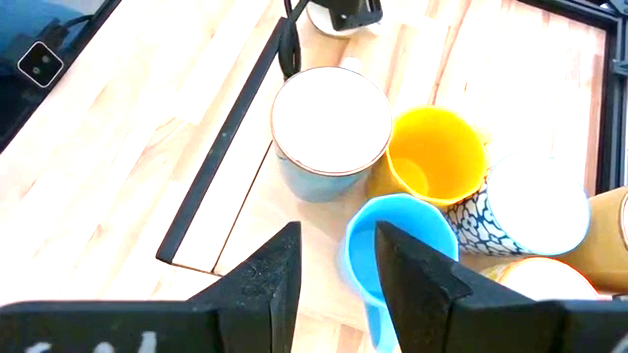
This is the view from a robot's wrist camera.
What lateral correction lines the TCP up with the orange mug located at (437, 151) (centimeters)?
right 11.6

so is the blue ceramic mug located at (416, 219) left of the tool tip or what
no

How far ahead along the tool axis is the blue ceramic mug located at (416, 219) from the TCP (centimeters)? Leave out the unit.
14.6

